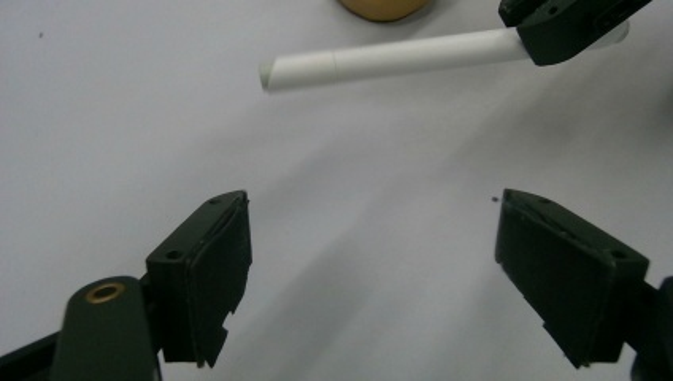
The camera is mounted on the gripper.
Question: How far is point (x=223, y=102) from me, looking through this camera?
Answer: 7.8 inches

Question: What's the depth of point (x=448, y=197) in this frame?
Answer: 6.6 inches

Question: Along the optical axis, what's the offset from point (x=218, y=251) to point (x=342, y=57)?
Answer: 2.0 inches

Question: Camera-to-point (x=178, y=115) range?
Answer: 7.5 inches

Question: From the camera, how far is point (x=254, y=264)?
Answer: 5.9 inches

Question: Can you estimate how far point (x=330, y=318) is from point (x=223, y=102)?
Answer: 5.3 inches

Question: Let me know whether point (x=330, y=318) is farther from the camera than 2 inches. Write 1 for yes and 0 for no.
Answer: 1

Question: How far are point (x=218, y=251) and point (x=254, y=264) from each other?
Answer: 3.0 inches

